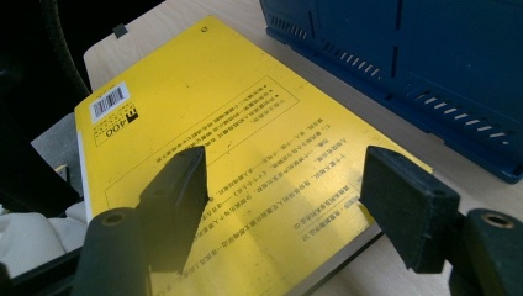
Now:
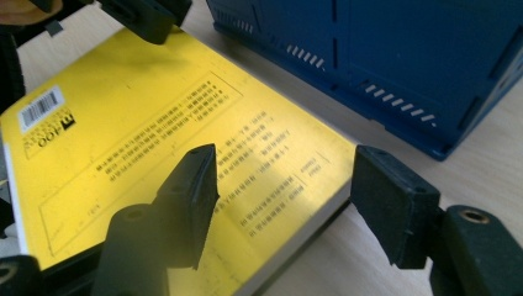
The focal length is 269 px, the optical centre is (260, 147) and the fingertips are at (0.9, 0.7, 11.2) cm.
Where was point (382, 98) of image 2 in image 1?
[444, 110]
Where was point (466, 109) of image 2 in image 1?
out of view
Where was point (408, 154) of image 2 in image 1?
[471, 173]
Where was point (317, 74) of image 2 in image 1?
[372, 83]
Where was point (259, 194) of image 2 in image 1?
[313, 199]
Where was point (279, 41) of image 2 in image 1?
[333, 48]
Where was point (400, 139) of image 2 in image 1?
[461, 156]
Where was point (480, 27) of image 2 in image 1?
out of view
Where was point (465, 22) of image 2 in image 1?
out of view
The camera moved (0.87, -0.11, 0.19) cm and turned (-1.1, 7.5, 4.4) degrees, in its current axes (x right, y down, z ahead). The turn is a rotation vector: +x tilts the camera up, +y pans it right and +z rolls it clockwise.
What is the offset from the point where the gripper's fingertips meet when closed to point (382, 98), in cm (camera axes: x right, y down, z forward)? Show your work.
Match in image 1: (444, 110)
Lens distortion: small
Corrected for the turn = (444, 110) rotated by (1.1, -7.5, -4.4) degrees = (394, 96)
Disparity in x = 394 - 382 = 12 px
Pixels from centre = 394 - 260 = 134 px
Depth = (focal length * move right - pixels from centre * move ahead) / disparity = (269 * 0.87 - 134 * 0.19) / 12 = (234.03 - 25.46) / 12 = 208.57 / 12 = 17.4 cm
Right of the camera = (x - centre x) * depth / focal length = (382 - 260) * 17.4 / 269 = 7.9 cm
Down from the camera = (y - centre y) * depth / focal length = (98 - 147) * 17.4 / 269 = -3.2 cm
From the fingertips = (right, down, depth) - fingertips = (7.9, -3.2, 17.4) - (0.9, 0.7, 11.2) = (7.0, -3.9, 6.2) cm
Between the fingers? no
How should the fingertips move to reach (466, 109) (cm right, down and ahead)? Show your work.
Match in image 1: out of view, so can't triangulate
Depth by eye ≈ 12.8 cm
Right of the camera = (x - centre x) * depth / focal length = (466 - 260) * 12.8 / 269 = 9.8 cm
Down from the camera = (y - centre y) * depth / focal length = (109 - 147) * 12.8 / 269 = -1.8 cm
From the fingertips = (right, down, depth) - fingertips = (9.8, -1.8, 12.8) - (0.9, 0.7, 11.2) = (8.9, -2.5, 1.6) cm
Between the fingers? no
